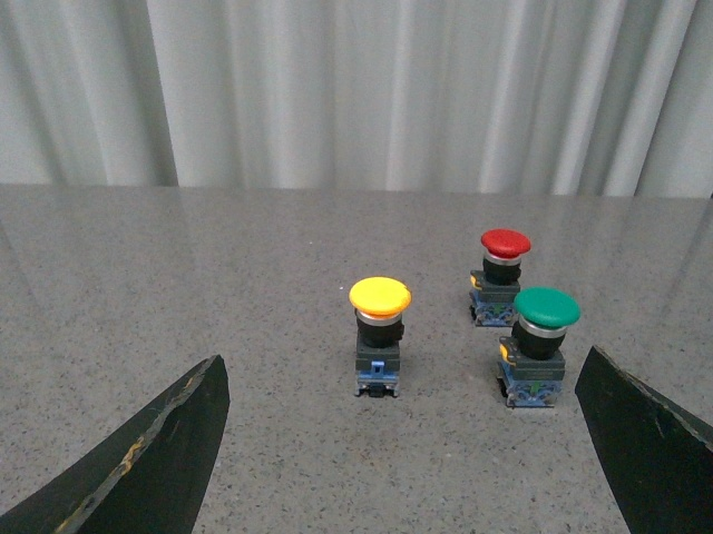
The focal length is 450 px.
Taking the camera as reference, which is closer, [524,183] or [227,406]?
[227,406]

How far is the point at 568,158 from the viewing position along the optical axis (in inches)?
25.36

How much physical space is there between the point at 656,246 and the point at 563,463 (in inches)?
14.73

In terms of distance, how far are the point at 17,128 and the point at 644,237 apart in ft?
2.867

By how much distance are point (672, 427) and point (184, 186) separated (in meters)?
0.697

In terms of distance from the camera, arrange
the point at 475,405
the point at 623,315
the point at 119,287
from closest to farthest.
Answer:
the point at 475,405
the point at 623,315
the point at 119,287

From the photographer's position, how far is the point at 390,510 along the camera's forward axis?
0.751 feet

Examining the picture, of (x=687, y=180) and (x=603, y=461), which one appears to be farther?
(x=687, y=180)

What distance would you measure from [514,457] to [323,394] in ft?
0.410

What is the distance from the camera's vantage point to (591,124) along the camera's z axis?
0.619m

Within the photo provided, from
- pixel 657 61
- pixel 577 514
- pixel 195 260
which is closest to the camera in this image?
pixel 577 514

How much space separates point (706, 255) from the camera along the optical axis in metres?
0.493

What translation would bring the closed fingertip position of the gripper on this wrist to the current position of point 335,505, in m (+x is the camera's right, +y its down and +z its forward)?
(-0.021, 0.103, 0.129)

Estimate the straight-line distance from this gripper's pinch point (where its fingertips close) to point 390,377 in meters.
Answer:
0.196

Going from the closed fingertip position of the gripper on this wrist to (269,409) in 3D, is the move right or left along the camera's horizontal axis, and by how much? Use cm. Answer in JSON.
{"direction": "left", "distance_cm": 6.7}

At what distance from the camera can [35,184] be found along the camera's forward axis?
27.29 inches

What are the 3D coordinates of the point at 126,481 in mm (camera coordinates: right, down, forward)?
(-33, 30, 63)

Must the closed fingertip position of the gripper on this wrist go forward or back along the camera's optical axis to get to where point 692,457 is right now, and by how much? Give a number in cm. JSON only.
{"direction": "back", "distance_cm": 3.2}

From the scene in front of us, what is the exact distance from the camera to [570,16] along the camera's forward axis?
1.866 feet

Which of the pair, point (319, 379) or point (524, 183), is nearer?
point (319, 379)

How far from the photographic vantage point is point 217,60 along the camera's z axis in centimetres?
60.9

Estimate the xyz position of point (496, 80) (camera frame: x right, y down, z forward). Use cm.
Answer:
(19.0, -26.2, 60.0)

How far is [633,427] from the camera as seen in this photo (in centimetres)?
8.2

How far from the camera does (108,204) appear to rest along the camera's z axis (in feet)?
2.038

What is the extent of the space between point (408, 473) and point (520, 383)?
9.3 centimetres

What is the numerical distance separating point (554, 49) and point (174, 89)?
20.28 inches

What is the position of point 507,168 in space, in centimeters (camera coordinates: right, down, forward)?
(22.5, -15.6, 65.9)
